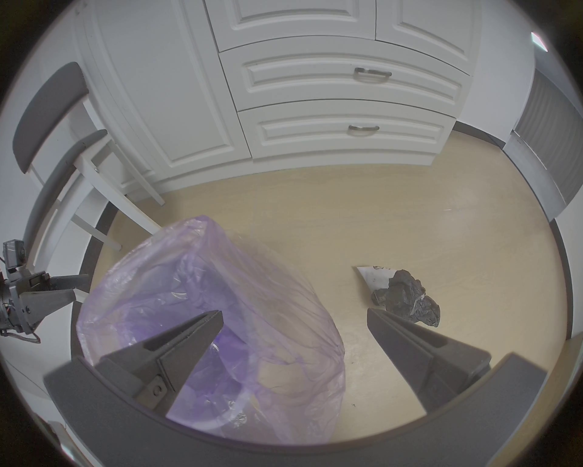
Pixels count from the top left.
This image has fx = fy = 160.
So how far away from us is the spot at (390, 172) in this picture?
1. 329 mm
2. 552 mm
Answer: 2
Which is farther from the spot the photo was taken from, the spot at (209, 145) or the spot at (211, 165)?
1. the spot at (209, 145)
2. the spot at (211, 165)
Answer: 2
How much distance lies between the spot at (406, 195) and the spot at (326, 223), point to point?
1. 1152 mm
2. 181 mm
3. 622 mm
4. 335 mm
Answer: 4
Can you tell how far the spot at (406, 195) is from the camera?
1. 234 mm
2. 491 mm
3. 339 mm
Answer: 2
How far is the spot at (350, 149) from where the picture was taken?
1. 265 mm
2. 523 mm
3. 135 mm
Answer: 2
Find the depth of the spot at (333, 144).
1. 1365 mm
2. 828 mm
3. 502 mm
Answer: 3
i need the depth for the spot at (326, 223)
1. 1005 mm
2. 220 mm
3. 103 mm
4. 470 mm
Answer: 4
